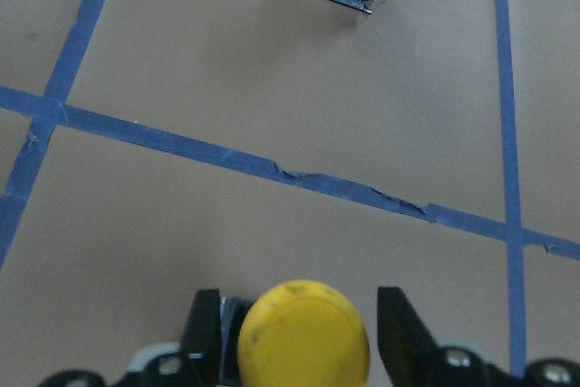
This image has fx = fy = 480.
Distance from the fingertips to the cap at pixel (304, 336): 22 millimeters.
